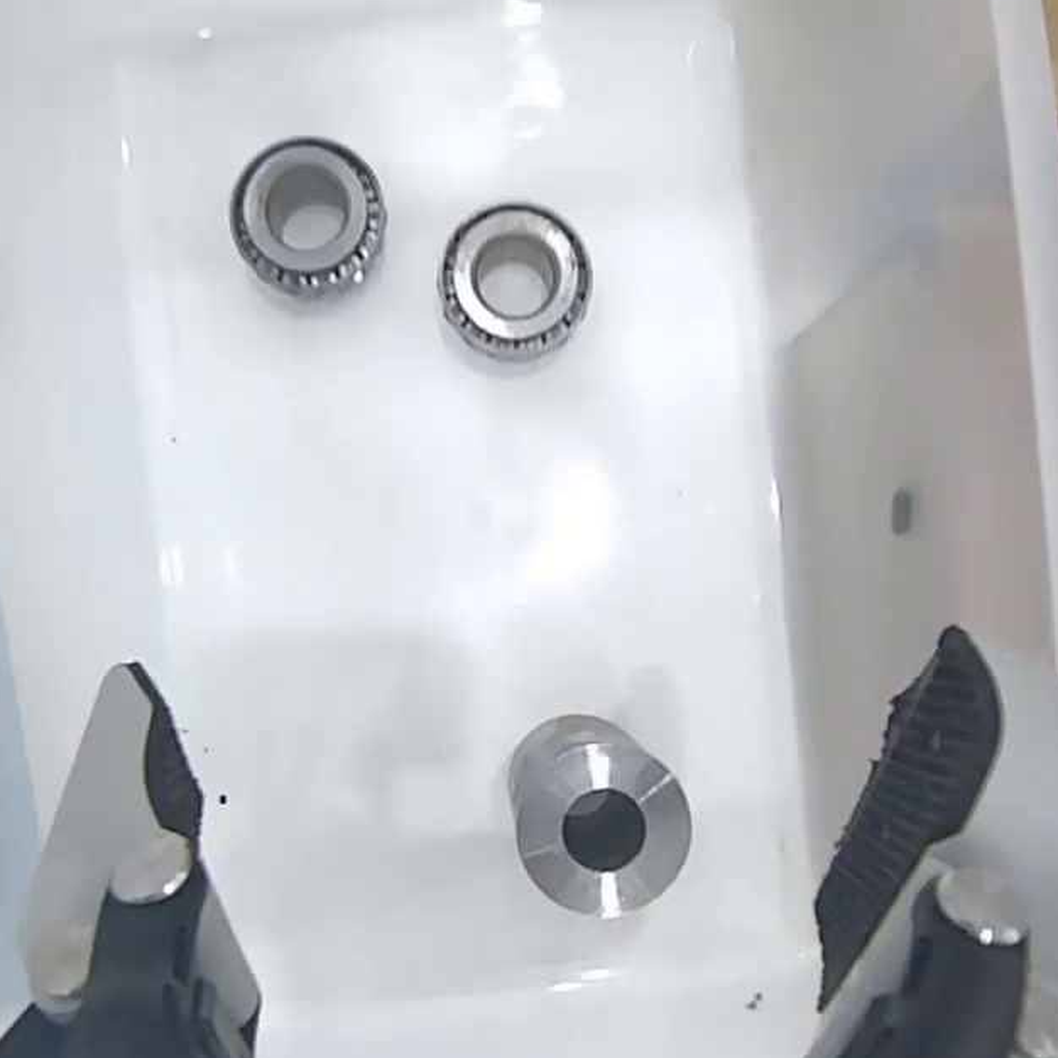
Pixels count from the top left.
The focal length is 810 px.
distant one of the small silver bushing at (602, 815), the dark cylindrical bearing at (310, 213): The dark cylindrical bearing.
the dark cylindrical bearing at (310, 213) physical width: 37 mm.
